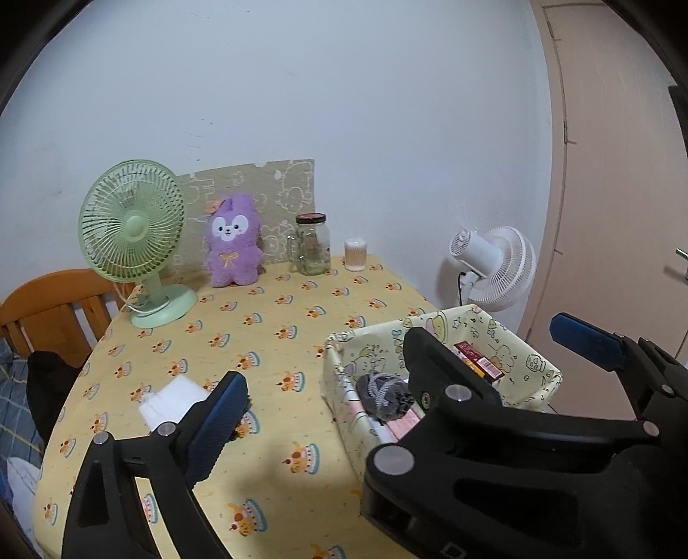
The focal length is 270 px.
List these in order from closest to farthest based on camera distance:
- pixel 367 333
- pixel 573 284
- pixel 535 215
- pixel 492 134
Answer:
pixel 367 333 → pixel 492 134 → pixel 573 284 → pixel 535 215

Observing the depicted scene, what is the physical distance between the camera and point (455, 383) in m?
0.074

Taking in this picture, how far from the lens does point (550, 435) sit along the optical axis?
4.2cm

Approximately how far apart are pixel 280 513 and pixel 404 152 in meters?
0.826

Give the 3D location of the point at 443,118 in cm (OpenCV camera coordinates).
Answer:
(30.3, -57.1, 64.7)

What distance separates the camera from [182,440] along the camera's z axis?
0.214ft

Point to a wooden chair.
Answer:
(51, 310)

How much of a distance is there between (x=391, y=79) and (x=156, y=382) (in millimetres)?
888

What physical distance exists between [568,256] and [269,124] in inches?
47.91

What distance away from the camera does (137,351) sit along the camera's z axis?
357 mm

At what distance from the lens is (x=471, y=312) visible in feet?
0.988

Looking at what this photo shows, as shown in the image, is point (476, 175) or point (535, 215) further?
point (535, 215)

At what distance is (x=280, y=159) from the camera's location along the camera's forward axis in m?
0.587

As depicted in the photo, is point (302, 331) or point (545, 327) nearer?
point (302, 331)

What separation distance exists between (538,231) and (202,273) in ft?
4.462

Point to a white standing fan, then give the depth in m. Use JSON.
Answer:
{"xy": [494, 267], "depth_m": 0.711}

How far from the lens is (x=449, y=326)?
29.6 centimetres

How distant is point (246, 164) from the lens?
1.855 ft

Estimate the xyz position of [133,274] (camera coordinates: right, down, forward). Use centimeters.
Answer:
(-37.5, -4.7, 35.1)
